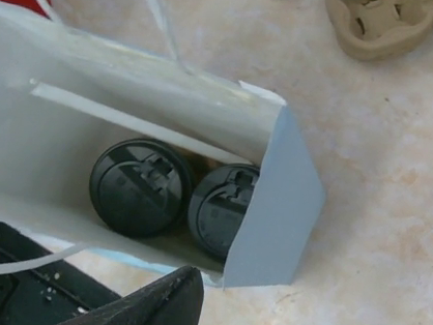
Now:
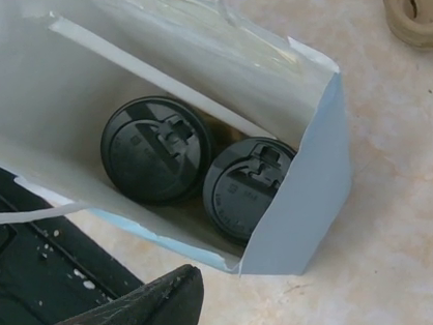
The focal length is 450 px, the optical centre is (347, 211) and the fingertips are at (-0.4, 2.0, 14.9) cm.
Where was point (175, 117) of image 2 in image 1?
[154, 156]
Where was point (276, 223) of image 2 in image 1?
[252, 237]
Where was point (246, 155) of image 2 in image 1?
[222, 182]
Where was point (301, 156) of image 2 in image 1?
[264, 177]
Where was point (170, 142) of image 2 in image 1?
[152, 178]
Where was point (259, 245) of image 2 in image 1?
[238, 260]
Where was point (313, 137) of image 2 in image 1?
[273, 160]
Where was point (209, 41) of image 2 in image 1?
[174, 88]
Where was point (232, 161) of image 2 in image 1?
[211, 189]
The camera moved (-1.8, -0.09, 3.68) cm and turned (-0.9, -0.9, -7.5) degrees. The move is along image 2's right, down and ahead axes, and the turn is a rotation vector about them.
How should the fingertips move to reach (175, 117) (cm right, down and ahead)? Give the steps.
In image 1: (154, 156)
Lens distortion: small
With the camera's turn undone = (154, 156) rotated by (0.9, 0.9, 7.5) degrees = (171, 125)
Disparity in y = 125 − 117 = 8 px, too small to triangulate
Estimated depth ≈ 35.0 cm
Right of the camera = (x − centre x) × depth ÷ focal length = (175 − 347) × 35.0 ÷ 450 = -13.4 cm
Down from the camera = (y − centre y) × depth ÷ focal length = (117 − 211) × 35.0 ÷ 450 = -7.3 cm
Offset = (right, down, depth) − fingertips = (-13.4, -7.3, 35.0) − (-0.4, 2.0, 14.9) = (-13.0, -9.3, 20.1) cm
Is that point where the fingertips would close? no
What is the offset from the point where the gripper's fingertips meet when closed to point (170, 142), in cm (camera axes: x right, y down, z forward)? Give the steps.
In image 1: (152, 178)
Lens distortion: small
With the camera's turn undone = (152, 178) rotated by (0.9, 0.9, 7.5) degrees = (166, 147)
Disparity in y = 147 − 142 = 5 px, too small to triangulate
Estimated depth ≈ 35.7 cm
Right of the camera = (x − centre x) × depth ÷ focal length = (170 − 347) × 35.7 ÷ 450 = -14.0 cm
Down from the camera = (y − centre y) × depth ÷ focal length = (142 − 211) × 35.7 ÷ 450 = -5.5 cm
Offset = (right, down, depth) − fingertips = (-14.0, -5.5, 35.7) − (-0.4, 2.0, 14.9) = (-13.6, -7.5, 20.8) cm
Is that point where the fingertips would close? no
